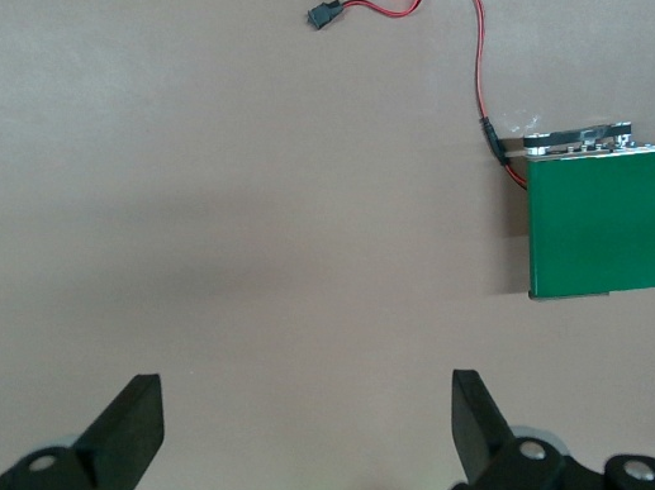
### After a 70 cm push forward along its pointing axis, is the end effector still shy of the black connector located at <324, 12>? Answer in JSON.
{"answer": false}

